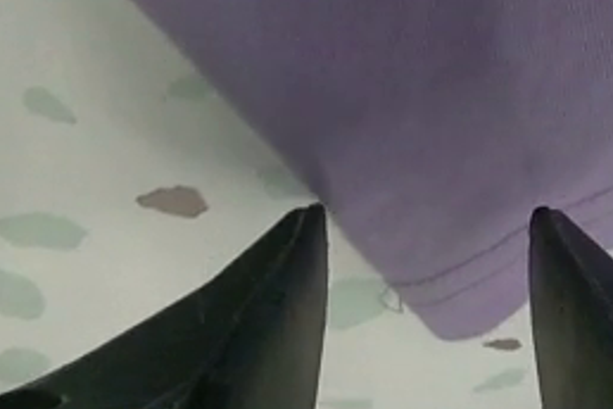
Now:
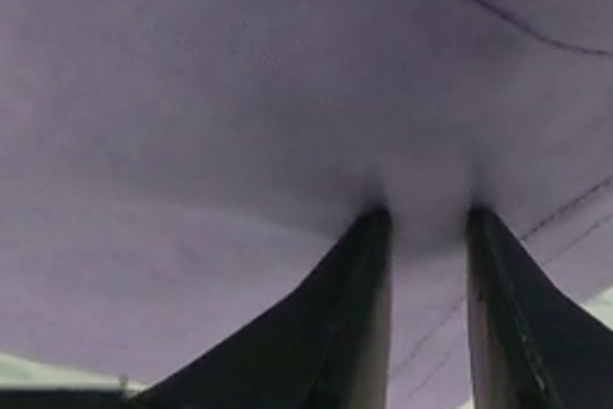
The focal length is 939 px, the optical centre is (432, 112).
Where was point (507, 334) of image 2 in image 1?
on the gripper
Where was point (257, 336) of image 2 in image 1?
on the gripper
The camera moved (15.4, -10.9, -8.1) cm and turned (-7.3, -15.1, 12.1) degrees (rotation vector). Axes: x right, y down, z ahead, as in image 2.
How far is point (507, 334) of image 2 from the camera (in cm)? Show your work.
Match in image 1: it moves with the camera, so can't triangulate
Depth: about 9.2 cm
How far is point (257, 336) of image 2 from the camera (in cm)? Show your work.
Match in image 1: it moves with the camera, so can't triangulate
Depth: about 9.1 cm
